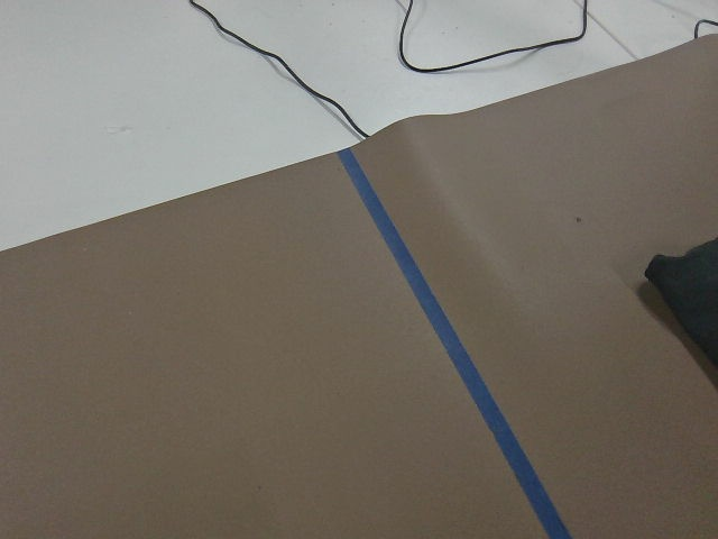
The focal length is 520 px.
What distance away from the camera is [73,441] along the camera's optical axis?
0.268 meters

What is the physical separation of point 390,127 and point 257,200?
0.111 m

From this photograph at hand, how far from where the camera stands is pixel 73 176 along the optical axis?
0.486m

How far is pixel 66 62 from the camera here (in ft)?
1.860

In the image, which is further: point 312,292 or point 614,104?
point 614,104

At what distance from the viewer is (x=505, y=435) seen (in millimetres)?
274

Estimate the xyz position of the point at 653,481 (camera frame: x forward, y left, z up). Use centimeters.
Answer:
(26.3, -14.9, -10.6)

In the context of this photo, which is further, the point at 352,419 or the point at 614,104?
the point at 614,104

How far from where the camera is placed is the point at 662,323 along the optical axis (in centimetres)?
30.9

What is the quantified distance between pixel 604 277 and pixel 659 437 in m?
0.098

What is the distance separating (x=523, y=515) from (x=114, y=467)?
0.670 feet

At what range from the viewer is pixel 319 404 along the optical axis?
0.281 meters

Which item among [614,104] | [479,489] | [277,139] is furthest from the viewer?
[277,139]

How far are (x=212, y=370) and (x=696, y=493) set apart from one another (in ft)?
0.849

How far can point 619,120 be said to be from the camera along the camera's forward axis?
1.297 feet

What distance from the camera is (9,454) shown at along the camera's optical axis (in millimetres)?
264

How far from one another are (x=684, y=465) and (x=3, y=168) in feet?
1.907

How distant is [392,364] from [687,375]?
0.545ft

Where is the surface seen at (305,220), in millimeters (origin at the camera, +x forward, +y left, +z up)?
(341, 35, 34)

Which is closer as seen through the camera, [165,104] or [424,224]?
[424,224]

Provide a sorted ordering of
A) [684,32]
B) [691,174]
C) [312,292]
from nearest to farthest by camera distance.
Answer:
1. [312,292]
2. [691,174]
3. [684,32]

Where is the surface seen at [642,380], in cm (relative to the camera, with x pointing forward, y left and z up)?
(29.1, -15.8, -6.0)

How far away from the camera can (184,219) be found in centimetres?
33.9
